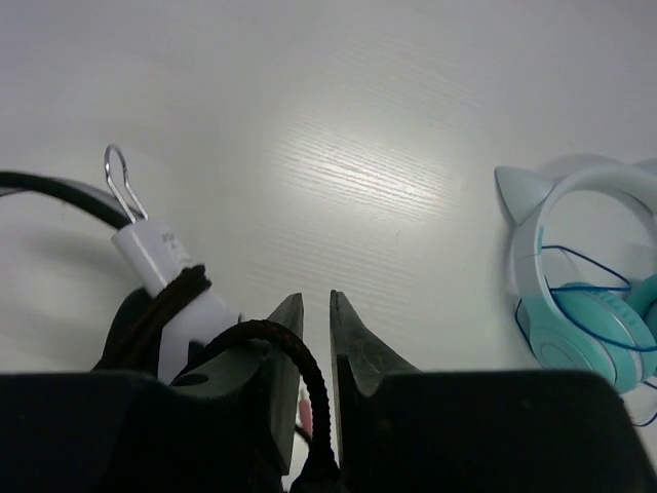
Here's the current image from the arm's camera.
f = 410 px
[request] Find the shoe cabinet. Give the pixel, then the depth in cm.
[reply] I don't see the shoe cabinet anywhere in the frame.
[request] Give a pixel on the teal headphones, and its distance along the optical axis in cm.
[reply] (563, 331), 30 centimeters
